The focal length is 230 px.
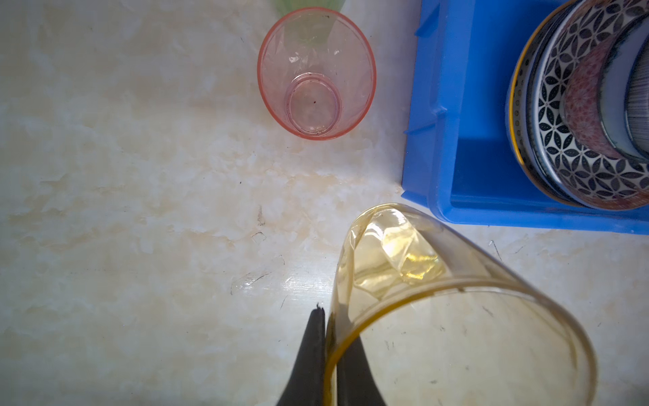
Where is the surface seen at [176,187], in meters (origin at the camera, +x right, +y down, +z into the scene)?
(-0.161, -0.007, 0.242)

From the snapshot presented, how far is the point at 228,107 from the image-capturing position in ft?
0.78

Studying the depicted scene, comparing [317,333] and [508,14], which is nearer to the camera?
[317,333]

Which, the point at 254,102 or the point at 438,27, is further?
the point at 254,102

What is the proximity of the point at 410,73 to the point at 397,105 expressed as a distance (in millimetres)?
35

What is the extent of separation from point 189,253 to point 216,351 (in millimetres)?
114

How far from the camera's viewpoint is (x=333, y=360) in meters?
0.07

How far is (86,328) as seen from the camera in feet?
0.81

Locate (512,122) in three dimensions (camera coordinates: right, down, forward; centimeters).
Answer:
(18.7, -6.8, 23.1)

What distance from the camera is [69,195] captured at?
0.23 m

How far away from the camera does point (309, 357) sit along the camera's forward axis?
68 millimetres

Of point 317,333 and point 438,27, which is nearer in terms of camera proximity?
point 317,333

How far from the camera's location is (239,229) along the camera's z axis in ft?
0.83

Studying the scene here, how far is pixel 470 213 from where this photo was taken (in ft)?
0.57

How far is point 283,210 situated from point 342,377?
0.671 ft

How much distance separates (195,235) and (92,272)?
0.366 ft

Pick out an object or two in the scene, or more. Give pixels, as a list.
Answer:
- amber tumbler (456, 316)

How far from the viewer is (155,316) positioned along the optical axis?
0.25 metres
